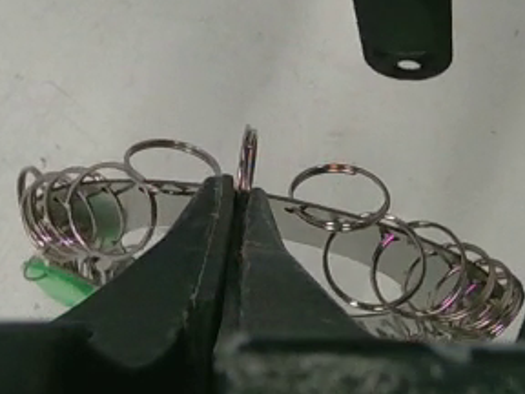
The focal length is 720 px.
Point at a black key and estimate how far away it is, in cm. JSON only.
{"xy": [401, 13], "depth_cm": 16.5}
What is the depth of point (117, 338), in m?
0.07
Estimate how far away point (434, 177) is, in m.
0.39
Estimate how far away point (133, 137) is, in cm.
41.2
